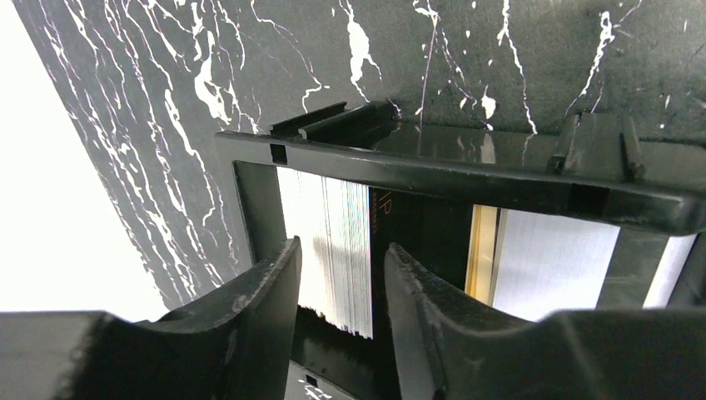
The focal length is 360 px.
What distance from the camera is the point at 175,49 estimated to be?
0.831 feet

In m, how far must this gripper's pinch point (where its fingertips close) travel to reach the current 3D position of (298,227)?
0.019

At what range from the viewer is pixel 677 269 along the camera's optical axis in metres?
0.106

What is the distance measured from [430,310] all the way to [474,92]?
11.1 centimetres

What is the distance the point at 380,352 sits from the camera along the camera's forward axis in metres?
0.163

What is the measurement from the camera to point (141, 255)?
440 millimetres

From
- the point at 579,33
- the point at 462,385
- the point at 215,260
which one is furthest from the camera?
the point at 215,260

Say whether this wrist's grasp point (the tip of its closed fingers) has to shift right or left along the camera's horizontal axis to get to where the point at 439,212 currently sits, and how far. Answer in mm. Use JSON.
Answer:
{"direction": "right", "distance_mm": 43}

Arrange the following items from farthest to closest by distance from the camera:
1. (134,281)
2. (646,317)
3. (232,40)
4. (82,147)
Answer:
(134,281) → (82,147) → (232,40) → (646,317)

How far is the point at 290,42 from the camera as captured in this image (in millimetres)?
196

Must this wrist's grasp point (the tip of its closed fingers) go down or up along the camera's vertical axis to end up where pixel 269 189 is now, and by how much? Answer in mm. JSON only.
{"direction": "up", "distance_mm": 23}

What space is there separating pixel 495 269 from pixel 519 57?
8.3 cm

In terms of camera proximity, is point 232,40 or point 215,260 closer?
point 232,40

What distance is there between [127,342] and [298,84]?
7.37 inches

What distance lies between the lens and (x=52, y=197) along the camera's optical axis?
41.5 cm

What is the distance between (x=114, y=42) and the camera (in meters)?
0.292

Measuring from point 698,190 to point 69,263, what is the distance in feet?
1.783

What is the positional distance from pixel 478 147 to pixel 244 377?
0.312ft

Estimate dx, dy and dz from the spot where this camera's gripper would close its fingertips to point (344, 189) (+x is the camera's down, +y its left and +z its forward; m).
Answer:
(-0.022, -0.002, -0.026)

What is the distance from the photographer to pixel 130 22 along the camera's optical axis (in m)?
0.270

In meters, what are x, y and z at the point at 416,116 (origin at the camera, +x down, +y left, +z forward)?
(-0.042, -0.034, 0.173)

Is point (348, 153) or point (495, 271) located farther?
point (495, 271)

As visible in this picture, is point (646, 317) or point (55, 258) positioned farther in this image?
point (55, 258)

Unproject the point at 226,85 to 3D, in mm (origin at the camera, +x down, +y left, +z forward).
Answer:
(-78, 79, 238)

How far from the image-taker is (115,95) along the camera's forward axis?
1.061 feet

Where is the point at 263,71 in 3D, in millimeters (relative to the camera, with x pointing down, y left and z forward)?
(-79, 50, 215)

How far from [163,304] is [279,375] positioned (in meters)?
0.436
